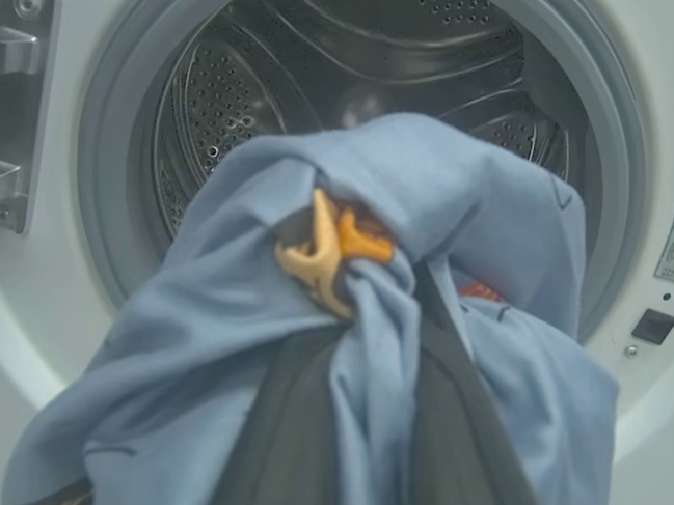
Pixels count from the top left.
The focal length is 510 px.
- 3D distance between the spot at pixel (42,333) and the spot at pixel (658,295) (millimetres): 398
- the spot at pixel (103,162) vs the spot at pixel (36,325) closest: spot at pixel (103,162)
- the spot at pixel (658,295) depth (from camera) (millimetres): 314
